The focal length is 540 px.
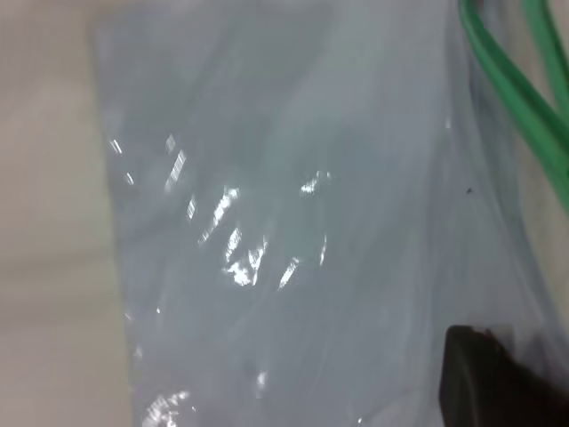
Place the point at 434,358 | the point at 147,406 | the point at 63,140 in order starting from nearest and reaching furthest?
the point at 434,358 → the point at 147,406 → the point at 63,140

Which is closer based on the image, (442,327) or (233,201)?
(442,327)

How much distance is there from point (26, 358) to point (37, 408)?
0.026 metres

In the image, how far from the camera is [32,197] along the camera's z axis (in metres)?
0.300

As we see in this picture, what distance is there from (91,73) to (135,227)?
10.6 centimetres

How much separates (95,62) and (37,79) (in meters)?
0.040

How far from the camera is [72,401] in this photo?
25.4cm

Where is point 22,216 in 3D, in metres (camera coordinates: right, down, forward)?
(-0.140, -0.001, 0.298)

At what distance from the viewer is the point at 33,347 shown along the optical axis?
0.270 meters

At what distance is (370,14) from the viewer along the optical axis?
268 mm

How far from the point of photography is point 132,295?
250 mm

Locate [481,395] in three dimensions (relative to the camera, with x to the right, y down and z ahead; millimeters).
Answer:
(35, 31, 95)

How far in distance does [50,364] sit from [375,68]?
0.207 metres

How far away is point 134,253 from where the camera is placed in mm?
264

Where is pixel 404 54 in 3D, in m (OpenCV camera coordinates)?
(0.054, -0.070, 0.234)

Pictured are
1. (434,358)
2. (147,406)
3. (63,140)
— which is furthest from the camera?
(63,140)

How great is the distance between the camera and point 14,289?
28.4 centimetres

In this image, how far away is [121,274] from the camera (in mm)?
267

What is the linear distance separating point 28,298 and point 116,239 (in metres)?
0.056

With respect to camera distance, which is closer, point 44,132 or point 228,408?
point 228,408

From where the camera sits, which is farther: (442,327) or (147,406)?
(147,406)

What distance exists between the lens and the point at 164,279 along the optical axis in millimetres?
243

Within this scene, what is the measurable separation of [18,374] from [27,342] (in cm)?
1.6
